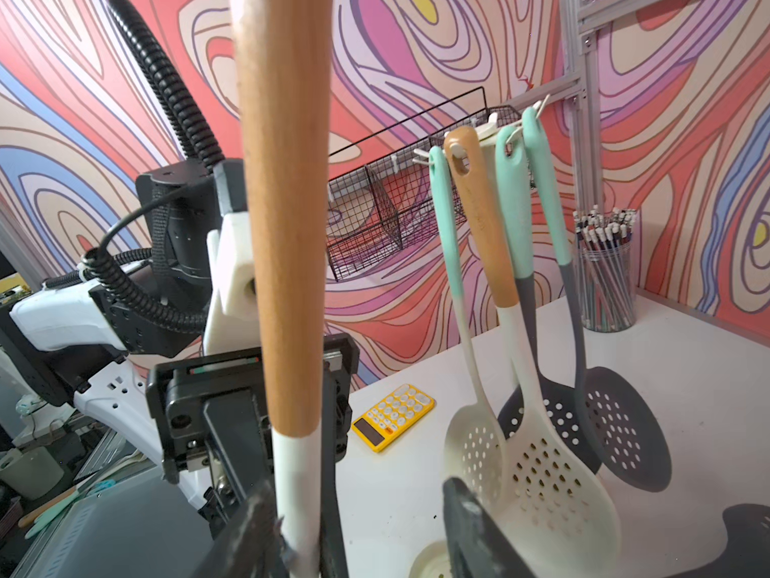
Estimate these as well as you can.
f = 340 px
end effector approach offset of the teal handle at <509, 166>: 17 cm
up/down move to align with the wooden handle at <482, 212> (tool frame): up by 4 cm
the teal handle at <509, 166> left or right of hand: right
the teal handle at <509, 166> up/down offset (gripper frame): up by 6 cm
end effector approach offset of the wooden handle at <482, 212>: 18 cm
